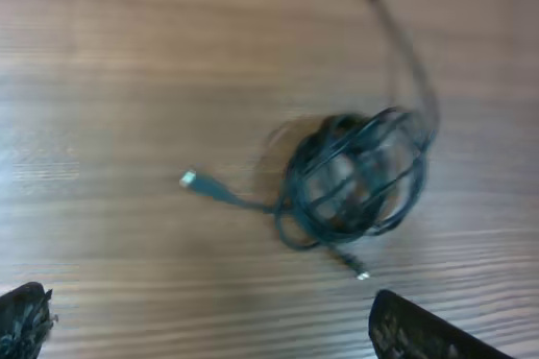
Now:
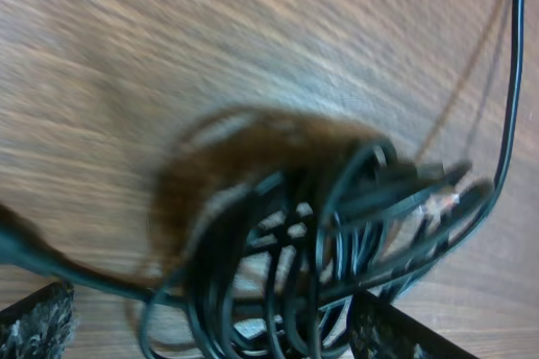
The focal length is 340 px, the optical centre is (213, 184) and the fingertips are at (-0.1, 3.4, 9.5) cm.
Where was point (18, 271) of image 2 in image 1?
[223, 204]
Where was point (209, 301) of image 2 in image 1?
[304, 199]
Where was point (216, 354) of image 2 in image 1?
[318, 225]
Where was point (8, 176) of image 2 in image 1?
[214, 167]
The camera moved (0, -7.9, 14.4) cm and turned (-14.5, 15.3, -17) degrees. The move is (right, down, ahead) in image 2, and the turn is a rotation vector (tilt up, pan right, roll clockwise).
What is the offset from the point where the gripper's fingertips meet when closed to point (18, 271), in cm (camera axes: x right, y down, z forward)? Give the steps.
Match in image 1: (223, 204)
Lens distortion: small
Corrected for the turn = (223, 204) rotated by (14.5, -15.3, 17) degrees = (137, 105)
Parallax in y = 105 - 271 = -166 px
Pixels from centre = 105 - 184 = -79 px
Depth = (focal length × move down - pixels from centre × move ahead) / parallax = (340 × (-7.9) - (-79) × 14.4) / (-166) = (-2686 - (-1137.6)) / (-166) = -1548.4 / (-166) = 9.3 cm
Right of the camera = (x - centre x) × depth / focal length = (18 - 213) × 9.3 / 340 = -5.3 cm
Down from the camera = (y - centre y) × depth / focal length = (271 - 184) × 9.3 / 340 = 2.4 cm
Offset = (right, down, depth) - fingertips = (-5.3, 2.4, 9.3) - (-0.1, 3.4, 9.5) = (-5.2, -1.0, -0.2) cm
Between the fingers? no
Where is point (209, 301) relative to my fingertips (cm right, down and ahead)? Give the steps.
Match in image 1: (304, 199)
Lens distortion: small
Corrected for the turn = (304, 199) rotated by (14.5, -15.3, 17) degrees = (217, 126)
Parallax in y = 126 - 301 = -175 px
Pixels from centre = 126 - 184 = -58 px
Depth = (focal length × move down - pixels from centre × move ahead) / parallax = (340 × (-7.9) - (-58) × 14.4) / (-175) = (-2686 - (-835.2)) / (-175) = -1850.8 / (-175) = 10.6 cm
Right of the camera = (x - centre x) × depth / focal length = (209 - 213) × 10.6 / 340 = -0.1 cm
Down from the camera = (y - centre y) × depth / focal length = (301 - 184) × 10.6 / 340 = 3.6 cm
Offset = (right, down, depth) - fingertips = (-0.1, 3.6, 10.6) - (-0.1, 3.4, 9.5) = (0.0, 0.2, 1.1) cm
Between the fingers? maybe
